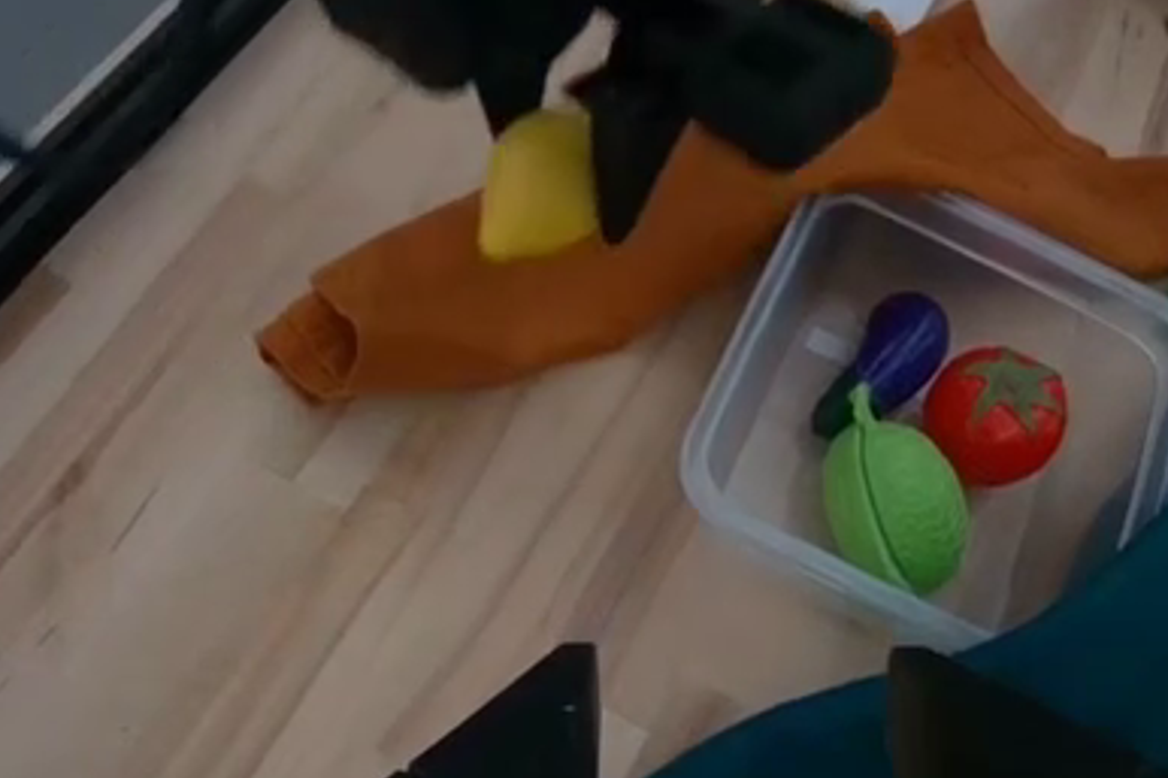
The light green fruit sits 36 cm from the camera.
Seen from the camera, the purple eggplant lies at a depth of 40 cm.
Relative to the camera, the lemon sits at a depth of 32 cm.
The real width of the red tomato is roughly 5 cm.
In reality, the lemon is 3 cm wide.
